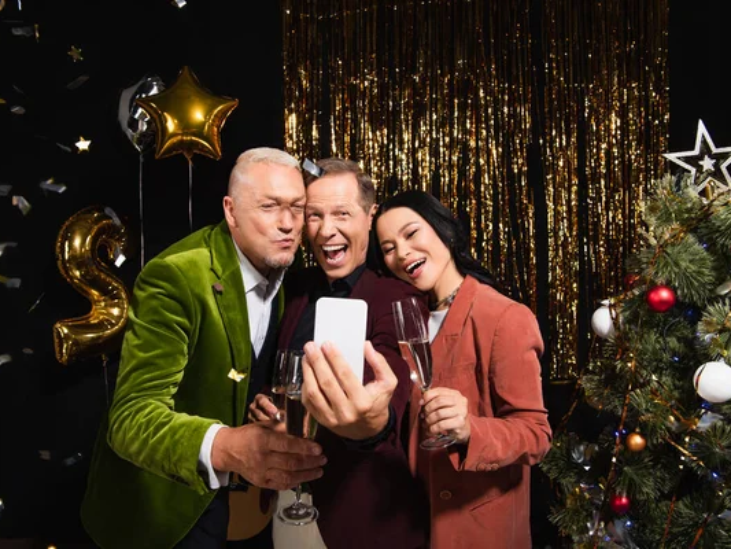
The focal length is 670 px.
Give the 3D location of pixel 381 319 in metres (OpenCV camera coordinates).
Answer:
(0.05, 0.14, 2.08)

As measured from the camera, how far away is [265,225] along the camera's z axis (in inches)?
84.6

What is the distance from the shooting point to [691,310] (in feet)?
7.18

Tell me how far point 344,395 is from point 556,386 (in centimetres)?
203

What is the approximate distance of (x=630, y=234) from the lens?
3194mm

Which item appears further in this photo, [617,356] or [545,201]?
[545,201]

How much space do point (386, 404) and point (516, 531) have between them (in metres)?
0.83

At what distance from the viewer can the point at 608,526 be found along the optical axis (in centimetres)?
229

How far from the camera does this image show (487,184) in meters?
3.21

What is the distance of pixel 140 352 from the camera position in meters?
1.95

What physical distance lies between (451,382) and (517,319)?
11.1 inches

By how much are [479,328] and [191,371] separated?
0.89 m

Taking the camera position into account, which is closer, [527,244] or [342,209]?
[342,209]

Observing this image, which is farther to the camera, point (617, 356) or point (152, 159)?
point (152, 159)

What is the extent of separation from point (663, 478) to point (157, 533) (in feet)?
5.36

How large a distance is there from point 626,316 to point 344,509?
1102 mm

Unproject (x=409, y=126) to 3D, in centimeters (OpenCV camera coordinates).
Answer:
(21, -71, 322)

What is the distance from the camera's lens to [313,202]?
7.39 feet

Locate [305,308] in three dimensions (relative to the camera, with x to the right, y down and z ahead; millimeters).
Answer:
(-198, 110, 2216)

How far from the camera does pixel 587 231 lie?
3216mm

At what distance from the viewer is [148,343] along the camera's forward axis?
1953 millimetres
